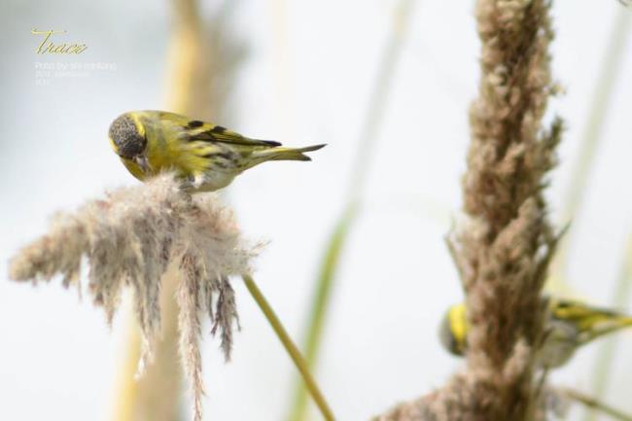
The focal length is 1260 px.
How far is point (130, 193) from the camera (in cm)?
46.4
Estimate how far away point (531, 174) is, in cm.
57.1
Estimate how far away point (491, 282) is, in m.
0.581
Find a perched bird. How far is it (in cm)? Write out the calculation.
Location: (191, 150)
Edge pixels: (109, 136), (309, 159)
Apparent span = √((309 - 109)² + (159 - 136)²) = 201 px
Actual span ≈ 10.3 cm
Depth = focal length · actual span / apparent span = 1260 · 10.3 / 201 = 64.6 cm
